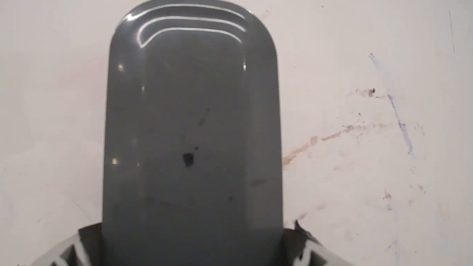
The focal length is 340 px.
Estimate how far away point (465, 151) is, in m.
0.22
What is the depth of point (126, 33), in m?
0.11
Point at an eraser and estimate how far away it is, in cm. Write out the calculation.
Position in the image: (189, 171)
Endpoints: (103, 185), (281, 185)
Apparent span = 281 - 103 = 178 px
Physical span ≈ 5.8 cm
Distance from the camera = focal length × physical span / apparent span = 340 × 5.8 / 178 = 11.1 cm
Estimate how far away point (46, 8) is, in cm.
17.3
